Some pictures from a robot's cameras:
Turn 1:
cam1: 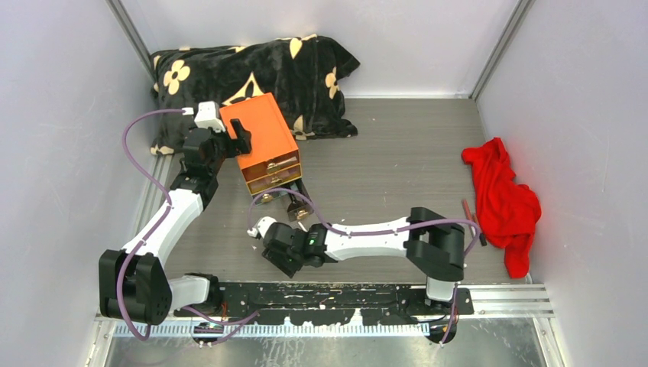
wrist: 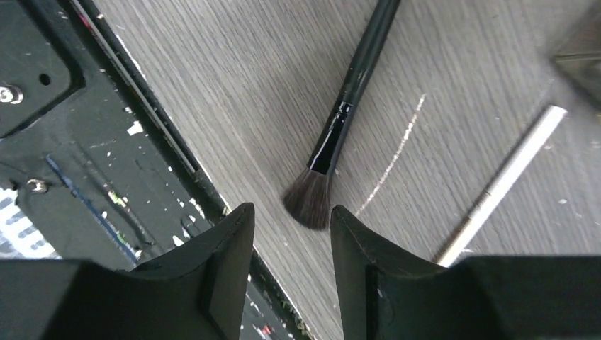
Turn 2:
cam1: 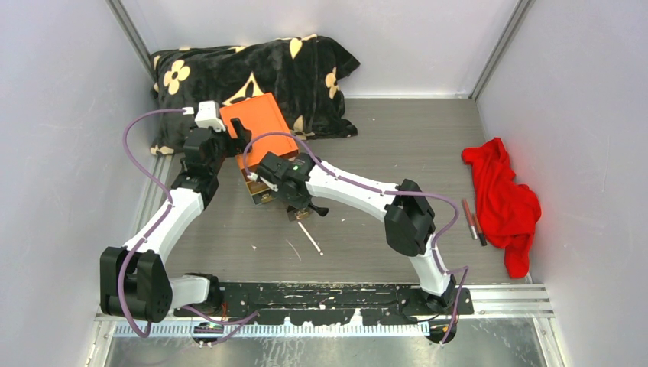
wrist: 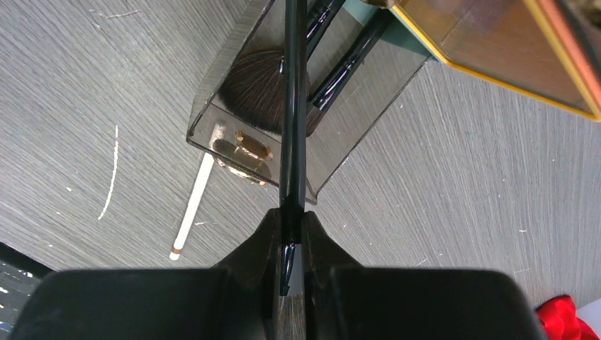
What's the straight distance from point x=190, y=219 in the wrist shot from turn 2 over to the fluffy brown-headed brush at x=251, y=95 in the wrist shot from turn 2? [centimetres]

That's roughly 12.0 centimeters.

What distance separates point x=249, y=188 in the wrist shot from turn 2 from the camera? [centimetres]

That's 24.6 centimeters.

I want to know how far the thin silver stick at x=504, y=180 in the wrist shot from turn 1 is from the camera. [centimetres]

Roughly 16.5 centimeters from the viewpoint.

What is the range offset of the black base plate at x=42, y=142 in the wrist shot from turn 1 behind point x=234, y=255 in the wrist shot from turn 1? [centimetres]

That's about 7.7 centimeters.

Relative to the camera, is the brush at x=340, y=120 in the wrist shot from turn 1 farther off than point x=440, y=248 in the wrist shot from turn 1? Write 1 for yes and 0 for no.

0

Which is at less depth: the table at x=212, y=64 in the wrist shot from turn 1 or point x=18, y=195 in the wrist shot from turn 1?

The table at x=212, y=64 in the wrist shot from turn 1, by the look of it.

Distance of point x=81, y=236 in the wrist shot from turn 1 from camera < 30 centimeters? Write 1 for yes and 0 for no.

1

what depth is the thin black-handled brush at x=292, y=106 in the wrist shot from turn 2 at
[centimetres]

It's roughly 12.4 centimeters from the lens.

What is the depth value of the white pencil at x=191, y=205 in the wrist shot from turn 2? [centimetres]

It's about 24.0 centimeters away.

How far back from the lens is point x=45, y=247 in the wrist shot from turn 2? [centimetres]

Close to 23.1 centimeters.

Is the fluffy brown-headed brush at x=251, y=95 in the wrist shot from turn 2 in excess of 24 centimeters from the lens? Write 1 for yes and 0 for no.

0

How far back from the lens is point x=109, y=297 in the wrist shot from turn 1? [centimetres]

I'd say 4.0 centimeters.

